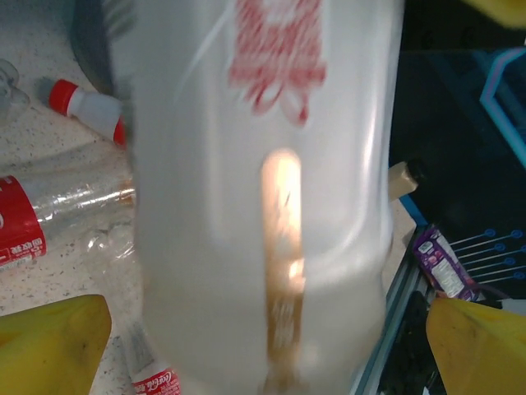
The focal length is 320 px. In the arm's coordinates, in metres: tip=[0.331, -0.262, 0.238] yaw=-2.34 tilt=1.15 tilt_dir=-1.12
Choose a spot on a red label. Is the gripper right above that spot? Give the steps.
Red label: at (22, 242)
Going straight down, the gripper lands at: (267, 314)
Error right in the picture ≈ -0.073 m
Error up in the picture ≈ 0.062 m
Picture right, in the arm's axes = (cos(yaw), sin(yaw)) = (cos(-2.34), sin(-2.34)) = (-0.696, -0.718)
Picture up, in the arm's axes = (-sin(yaw), cos(yaw)) = (0.718, -0.696)
Move = error right × picture right + error up × picture up = -0.073 × (-0.696, -0.718) + 0.062 × (0.718, -0.696) = (0.095, 0.009) m
Target = tip + move = (0.331, -0.262) + (0.095, 0.009) = (0.426, -0.253) m
Distance to move = √(0.095² + 0.009²) = 0.095 m
Lined up (within 0.02 m)? 0.095 ≥ 0.02, so no
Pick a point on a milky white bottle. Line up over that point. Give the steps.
Milky white bottle: at (261, 100)
Going straight down, the gripper lands at: (267, 314)
Error right in the picture ≈ -0.037 m
Error up in the picture ≈ 0.021 m
Picture right, in the arm's axes = (cos(yaw), sin(yaw)) = (cos(-2.34), sin(-2.34)) = (-0.696, -0.718)
Picture up, in the arm's axes = (-sin(yaw), cos(yaw)) = (0.718, -0.696)
Move = error right × picture right + error up × picture up = -0.037 × (-0.696, -0.718) + 0.021 × (0.718, -0.696) = (0.041, 0.012) m
Target = tip + move = (0.331, -0.262) + (0.041, 0.012) = (0.372, -0.250) m
Distance to move = √(0.041² + 0.012²) = 0.043 m
Lined up before moving (within 0.02 m)? 0.043 ≥ 0.02, so no
